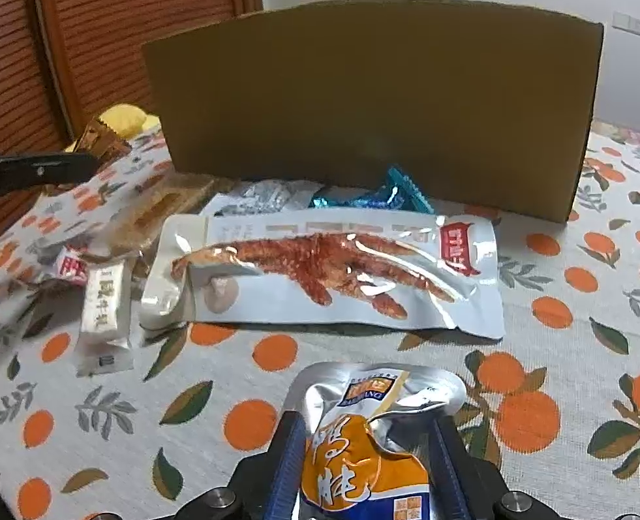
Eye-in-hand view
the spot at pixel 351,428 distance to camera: 10.5 cm
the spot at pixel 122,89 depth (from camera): 86.1 cm
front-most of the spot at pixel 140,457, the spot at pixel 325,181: the spot at pixel 140,457
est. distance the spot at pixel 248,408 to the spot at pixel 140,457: 4.8 cm
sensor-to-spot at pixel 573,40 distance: 14.5 cm
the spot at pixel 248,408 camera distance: 14.1 cm
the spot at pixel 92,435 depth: 13.8 cm
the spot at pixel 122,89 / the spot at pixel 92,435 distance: 97.0 cm
